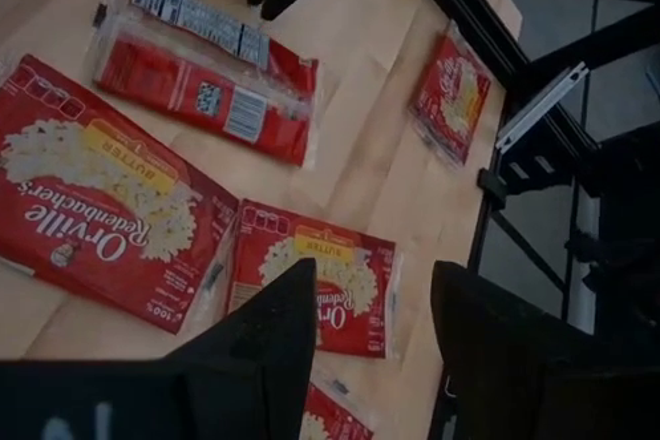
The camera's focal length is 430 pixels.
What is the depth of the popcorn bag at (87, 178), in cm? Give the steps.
Actual size ≈ 10.9 cm
Edge pixels: (30, 275), (124, 117)
Size in pixels = √((124 - 30)² + (275 - 117)²) = 184 px
Depth = focal length · actual size / size in pixels = 430 · 10.9 / 184 = 25.5 cm
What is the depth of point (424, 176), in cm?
47.7
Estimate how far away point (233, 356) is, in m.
0.060
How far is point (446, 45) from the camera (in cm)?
53.0
